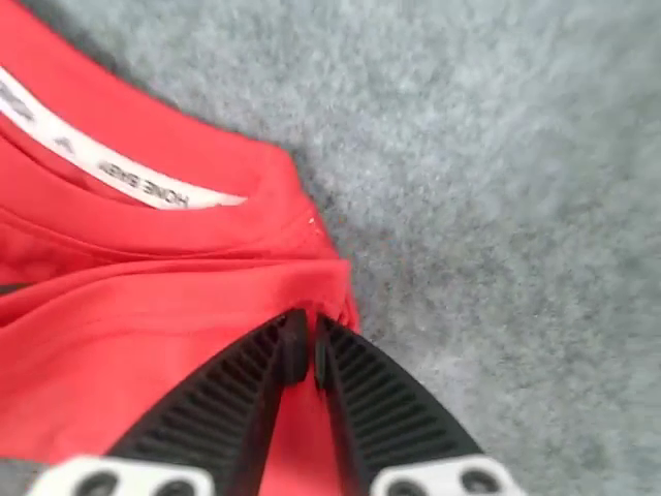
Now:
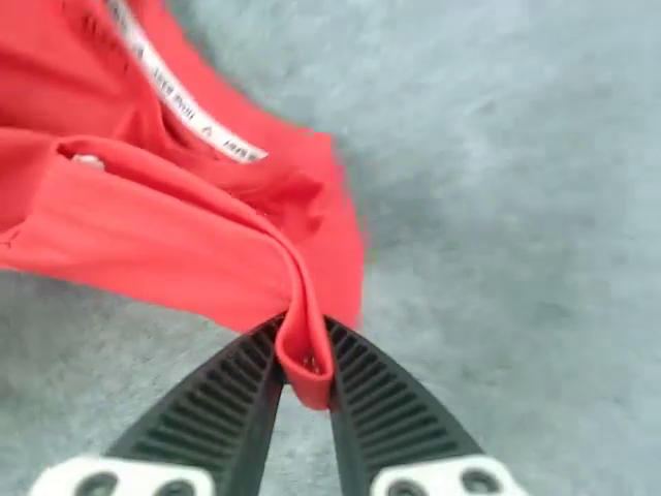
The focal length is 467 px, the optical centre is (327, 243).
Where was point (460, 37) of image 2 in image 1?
out of view
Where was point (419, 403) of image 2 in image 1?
on the gripper
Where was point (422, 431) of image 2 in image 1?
on the gripper
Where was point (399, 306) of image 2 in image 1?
[590, 447]
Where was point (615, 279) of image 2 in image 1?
out of view
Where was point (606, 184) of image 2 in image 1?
out of view
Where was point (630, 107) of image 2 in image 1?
out of view
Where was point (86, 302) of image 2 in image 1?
hidden
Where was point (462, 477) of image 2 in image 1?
on the gripper
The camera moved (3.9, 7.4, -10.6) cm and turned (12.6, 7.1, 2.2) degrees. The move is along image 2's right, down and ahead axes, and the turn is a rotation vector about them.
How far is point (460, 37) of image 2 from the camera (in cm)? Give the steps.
Same point in image 1: out of view, so can't triangulate
Depth ≈ 26.3 cm
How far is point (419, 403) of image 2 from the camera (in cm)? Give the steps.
Same point in image 1: it moves with the camera, so can't triangulate
Depth ≈ 9.5 cm
